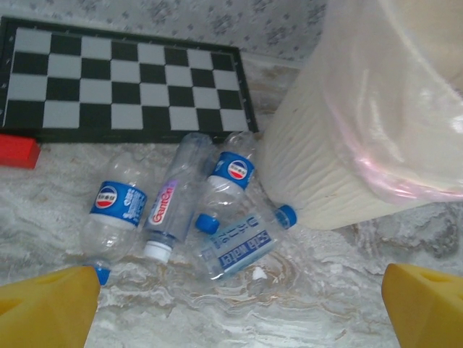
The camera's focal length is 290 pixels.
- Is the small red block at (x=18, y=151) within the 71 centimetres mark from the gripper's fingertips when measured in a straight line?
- Yes.
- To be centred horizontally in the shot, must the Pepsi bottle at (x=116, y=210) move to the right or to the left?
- Right.
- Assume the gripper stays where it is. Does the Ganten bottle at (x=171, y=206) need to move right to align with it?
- Yes.
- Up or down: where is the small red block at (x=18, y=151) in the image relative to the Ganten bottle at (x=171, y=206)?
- Up.
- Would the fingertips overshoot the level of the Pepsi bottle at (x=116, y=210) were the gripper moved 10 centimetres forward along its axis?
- No.
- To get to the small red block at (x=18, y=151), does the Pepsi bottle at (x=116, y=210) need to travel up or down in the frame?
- Up.
